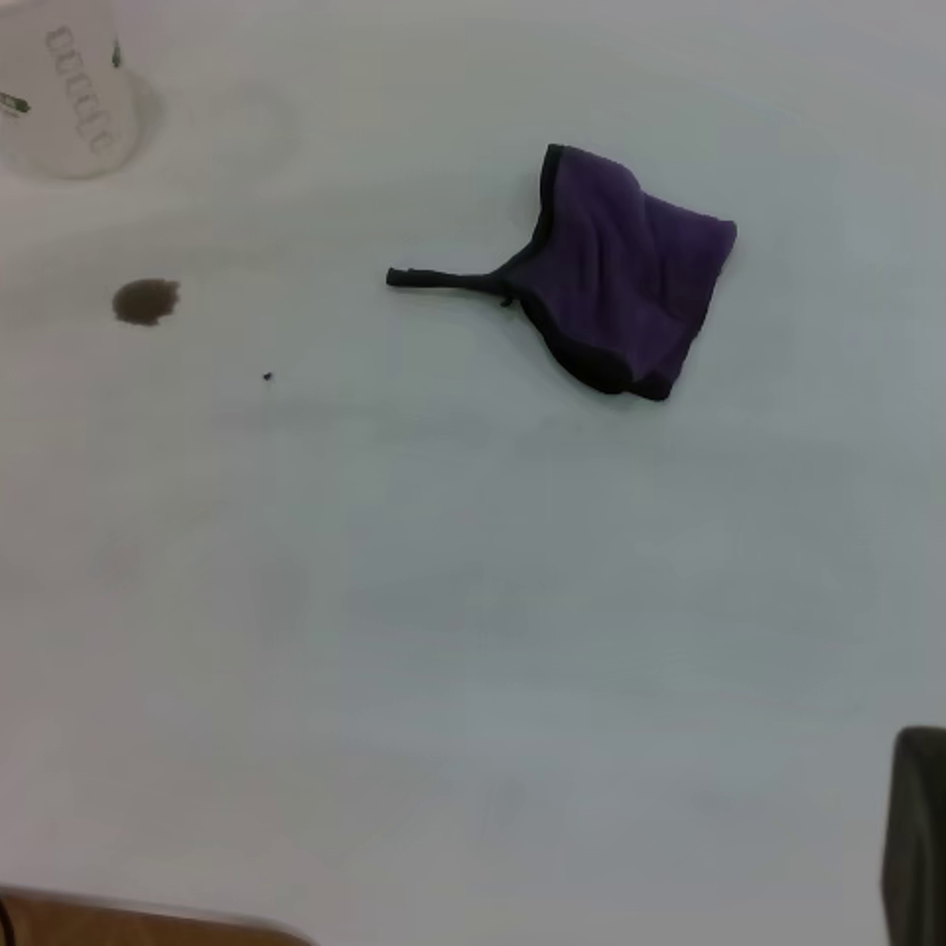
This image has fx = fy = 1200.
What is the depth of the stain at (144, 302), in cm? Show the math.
Physical span ≈ 3.2 cm
Endpoints: (113, 302), (176, 302)
Span in pixels = 176 - 113 = 63 px
Distance from the camera = focal length · physical span / span in pixels = 1200 · 3.2 / 63 = 61.0 cm
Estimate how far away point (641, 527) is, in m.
0.544
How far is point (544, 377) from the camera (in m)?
0.589
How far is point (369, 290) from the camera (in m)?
0.620
